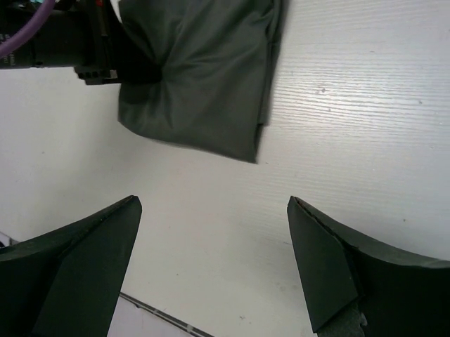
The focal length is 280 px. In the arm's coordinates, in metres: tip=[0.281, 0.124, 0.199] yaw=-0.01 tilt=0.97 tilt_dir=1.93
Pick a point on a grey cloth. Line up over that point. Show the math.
Grey cloth: at (214, 47)
Spot straight below the gripper: (296, 185)
Error right in the picture ≈ -0.101 m
Error up in the picture ≈ 0.173 m
Picture right, in the arm's axes = (cos(yaw), sin(yaw)) = (cos(-0.01), sin(-0.01)) = (1.000, -0.010)
Picture up, in the arm's axes = (-sin(yaw), cos(yaw)) = (0.010, 1.000)
Move = error right × picture right + error up × picture up = -0.101 × (1.000, -0.010) + 0.173 × (0.010, 1.000) = (-0.099, 0.174) m
Target = tip + move = (0.281, 0.124) + (-0.099, 0.174) = (0.182, 0.298) m
Length of the move = √((-0.099)² + 0.174²) = 0.200 m
Lined up before the move (within 0.02 m)? 0.200 ≥ 0.02, so no
